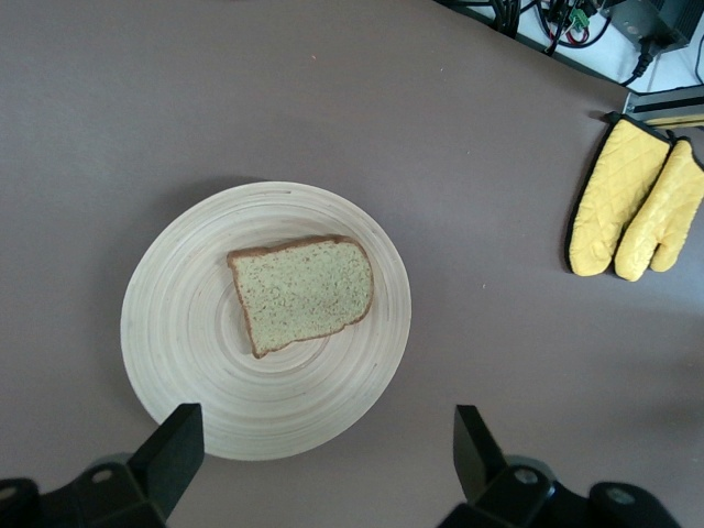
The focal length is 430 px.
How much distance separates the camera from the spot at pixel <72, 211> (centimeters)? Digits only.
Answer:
38.6
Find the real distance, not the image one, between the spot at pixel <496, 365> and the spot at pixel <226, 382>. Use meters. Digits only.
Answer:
0.382
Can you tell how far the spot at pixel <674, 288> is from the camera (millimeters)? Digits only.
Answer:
751
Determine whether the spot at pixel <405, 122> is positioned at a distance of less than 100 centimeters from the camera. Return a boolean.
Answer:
true
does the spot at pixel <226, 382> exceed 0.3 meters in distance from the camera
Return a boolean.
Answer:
true
